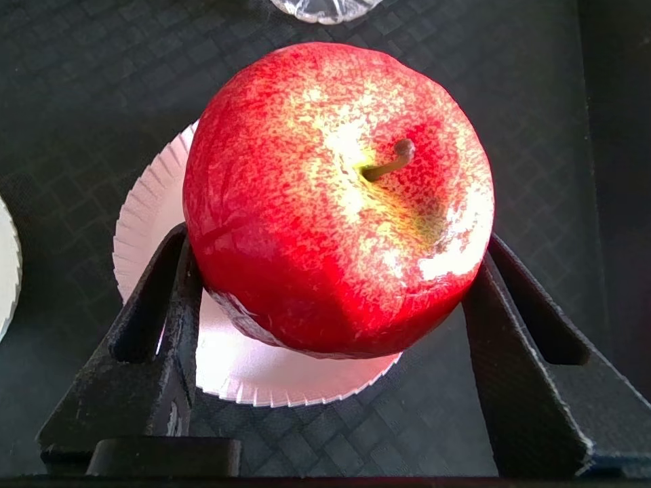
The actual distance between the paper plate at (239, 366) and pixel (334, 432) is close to 4.0 centimeters.
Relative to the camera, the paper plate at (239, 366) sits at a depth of 14.1 centimeters.
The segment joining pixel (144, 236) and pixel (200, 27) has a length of 9.5 centimeters.
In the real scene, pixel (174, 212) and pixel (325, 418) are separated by 8.7 centimeters, point to point.
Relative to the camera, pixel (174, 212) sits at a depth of 14.6 centimeters.
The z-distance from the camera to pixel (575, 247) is 18.0 centimeters.
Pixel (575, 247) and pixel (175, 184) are 15.6 centimeters apart.
